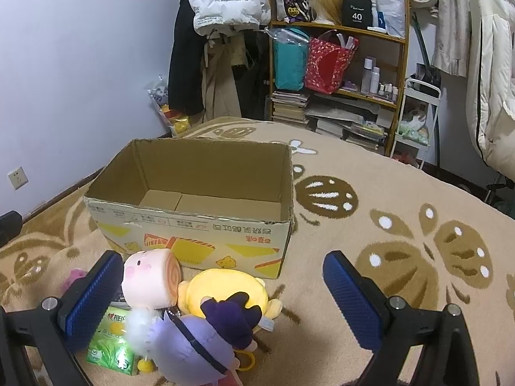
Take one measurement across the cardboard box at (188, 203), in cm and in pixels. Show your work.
Physical size ≈ 18.0 cm
Opposite edges: (184, 265), (193, 138)
Apparent size = √((193 - 184)² + (265 - 138)²) = 127 px
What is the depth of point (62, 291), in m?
0.255
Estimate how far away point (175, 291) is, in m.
0.237
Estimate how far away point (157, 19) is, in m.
1.096
